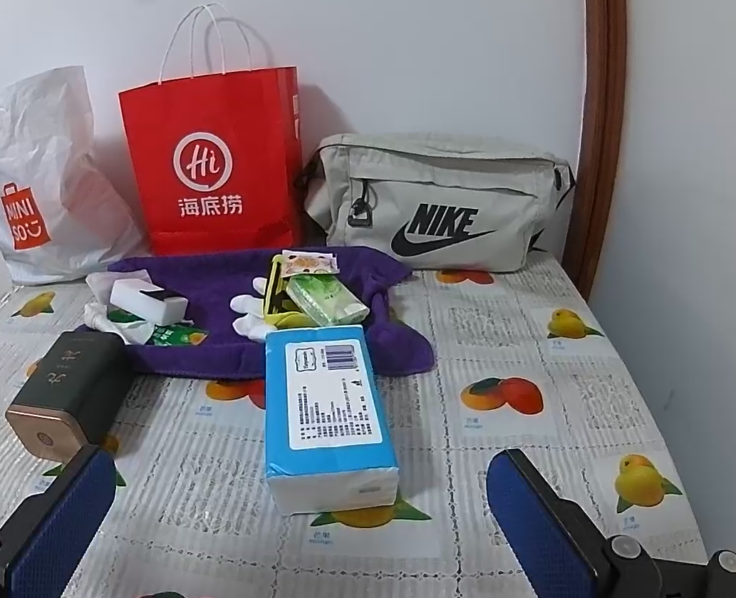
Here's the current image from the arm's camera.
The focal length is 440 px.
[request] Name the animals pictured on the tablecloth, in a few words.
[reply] No animals; it shows fruit.
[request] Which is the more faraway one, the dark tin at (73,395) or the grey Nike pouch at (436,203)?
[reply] grey Nike pouch
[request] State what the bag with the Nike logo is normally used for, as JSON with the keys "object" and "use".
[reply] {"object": "Nike bag", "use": "carrying personal belongings"}
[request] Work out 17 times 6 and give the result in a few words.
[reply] It equals 102.
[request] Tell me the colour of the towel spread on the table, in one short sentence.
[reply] The towel is purple.
